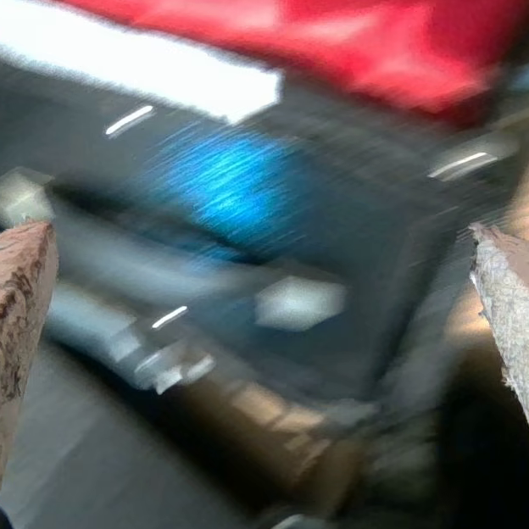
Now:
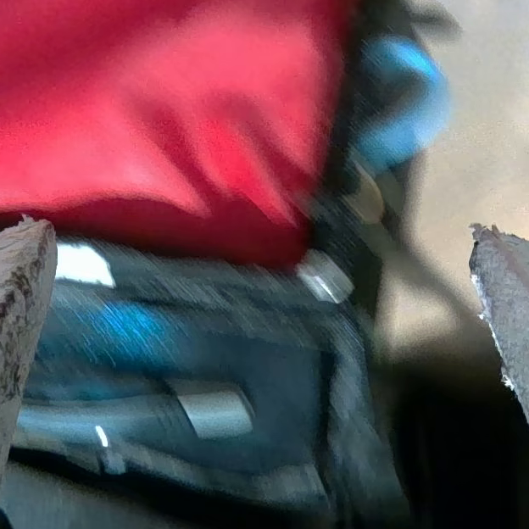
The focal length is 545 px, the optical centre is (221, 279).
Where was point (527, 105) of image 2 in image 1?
out of view
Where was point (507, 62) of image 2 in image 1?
out of view
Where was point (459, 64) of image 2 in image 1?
out of view
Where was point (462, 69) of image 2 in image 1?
out of view
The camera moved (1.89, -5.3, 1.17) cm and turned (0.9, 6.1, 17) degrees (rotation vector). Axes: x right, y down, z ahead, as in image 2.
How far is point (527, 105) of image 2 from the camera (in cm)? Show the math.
Match in image 1: out of view, so can't triangulate
Depth by eye ≈ 28.3 cm
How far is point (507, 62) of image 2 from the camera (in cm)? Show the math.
Match in image 1: out of view, so can't triangulate
Depth by eye ≈ 26.7 cm
